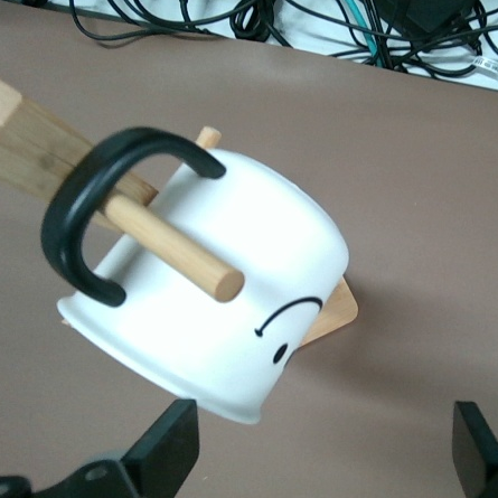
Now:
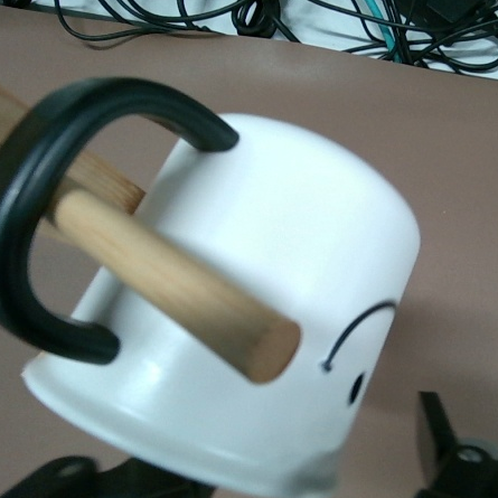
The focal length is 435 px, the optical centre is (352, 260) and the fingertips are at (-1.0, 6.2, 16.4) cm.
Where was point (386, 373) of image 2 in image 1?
[359, 343]
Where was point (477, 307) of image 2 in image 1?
[441, 288]
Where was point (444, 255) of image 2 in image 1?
[414, 242]
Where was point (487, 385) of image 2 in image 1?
[447, 356]
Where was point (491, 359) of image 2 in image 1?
[451, 334]
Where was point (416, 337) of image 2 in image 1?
[387, 313]
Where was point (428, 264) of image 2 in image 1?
[398, 249]
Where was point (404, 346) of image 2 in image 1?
[376, 320]
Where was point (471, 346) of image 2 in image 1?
[434, 322]
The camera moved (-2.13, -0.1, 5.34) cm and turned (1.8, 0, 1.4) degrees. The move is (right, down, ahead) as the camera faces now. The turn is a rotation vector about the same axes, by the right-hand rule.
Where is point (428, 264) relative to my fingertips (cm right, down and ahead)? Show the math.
Match in image 1: (398, 249)
Lens distortion: small
Corrected for the turn = (398, 249) rotated by (-1.8, 0, -1.4) degrees = (398, 262)
Disparity in x = 398 - 428 = -30 px
Pixels from centre = 398 - 352 = 46 px
Depth = (focal length * move right - pixels from centre * move ahead) / disparity = (435 * (-2.13) - 46 * 5.34) / (-30) = (-926.55 - 245.64) / (-30) = -1172.19 / (-30) = 39.1 cm
Right of the camera = (x - centre x) * depth / focal length = (428 - 352) * 39.1 / 435 = 6.8 cm
Down from the camera = (y - centre y) * depth / focal length = (264 - 260) * 39.1 / 435 = 0.4 cm
Offset = (right, down, depth) - fingertips = (6.8, 0.4, 39.1) - (-1.0, 6.2, 16.4) = (7.8, -5.8, 22.7) cm
Between the fingers? no
